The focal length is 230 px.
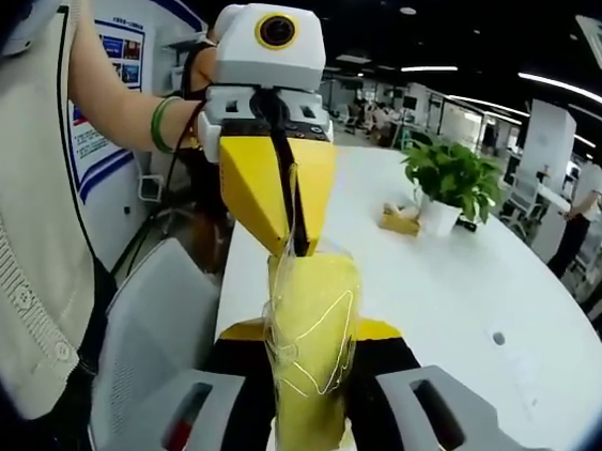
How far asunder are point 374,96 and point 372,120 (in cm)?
88.8

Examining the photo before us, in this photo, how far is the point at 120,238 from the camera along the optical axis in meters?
1.521

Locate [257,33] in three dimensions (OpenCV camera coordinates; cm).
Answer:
(-3.0, -12.4, 10.5)

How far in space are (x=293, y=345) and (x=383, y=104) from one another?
6474 millimetres

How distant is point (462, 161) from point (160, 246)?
2.523 feet

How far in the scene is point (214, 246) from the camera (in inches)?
58.71

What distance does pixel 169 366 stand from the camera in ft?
0.914

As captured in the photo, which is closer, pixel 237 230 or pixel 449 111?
pixel 237 230

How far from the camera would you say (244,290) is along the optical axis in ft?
1.541

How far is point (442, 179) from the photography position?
56.1 centimetres

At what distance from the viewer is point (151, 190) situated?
161.8 centimetres

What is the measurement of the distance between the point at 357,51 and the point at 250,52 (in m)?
6.003

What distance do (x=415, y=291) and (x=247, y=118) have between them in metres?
0.526

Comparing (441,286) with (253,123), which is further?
(441,286)

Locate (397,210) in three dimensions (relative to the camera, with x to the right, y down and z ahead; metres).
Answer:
(0.309, -0.049, 0.679)

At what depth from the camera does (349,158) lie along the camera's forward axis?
4.630 ft

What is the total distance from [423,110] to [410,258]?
6070 millimetres

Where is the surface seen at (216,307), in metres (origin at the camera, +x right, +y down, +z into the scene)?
(-0.182, 0.175, 0.438)

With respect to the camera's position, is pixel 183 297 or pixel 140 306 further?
pixel 183 297

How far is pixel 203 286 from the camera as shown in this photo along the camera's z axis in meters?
0.421

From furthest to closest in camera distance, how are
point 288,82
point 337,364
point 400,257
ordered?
point 400,257 > point 288,82 > point 337,364

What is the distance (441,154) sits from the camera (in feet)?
1.806

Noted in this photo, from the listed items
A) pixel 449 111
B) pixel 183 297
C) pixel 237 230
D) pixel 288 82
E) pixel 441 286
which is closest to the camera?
pixel 288 82
